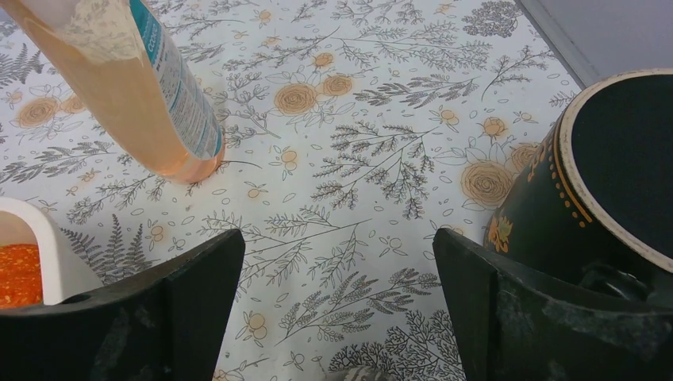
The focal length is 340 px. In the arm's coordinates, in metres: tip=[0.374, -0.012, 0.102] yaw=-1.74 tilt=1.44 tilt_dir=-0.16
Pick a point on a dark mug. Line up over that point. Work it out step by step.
Dark mug: pixel (604, 182)
Where the gripper would land: (353, 295)
Error right in the picture: about 0.120 m
Error up in the picture: about 0.022 m
Picture right, in the arm's axes = (cos(yaw), sin(yaw)) = (cos(-1.74), sin(-1.74)) = (-0.168, -0.986)
Picture up, in the arm's axes = (-sin(yaw), cos(yaw)) = (0.986, -0.168)
Move = error right * picture right + error up * picture up = 0.120 * (-0.168, -0.986) + 0.022 * (0.986, -0.168) = (0.002, -0.122) m
Goal = tip + move = (0.374, -0.012) + (0.002, -0.122) = (0.376, -0.134) m
Distance to move = sqrt(0.002^2 + (-0.122)^2) = 0.122 m
Lined up already (within 0.02 m)? 0.122 >= 0.02, so no
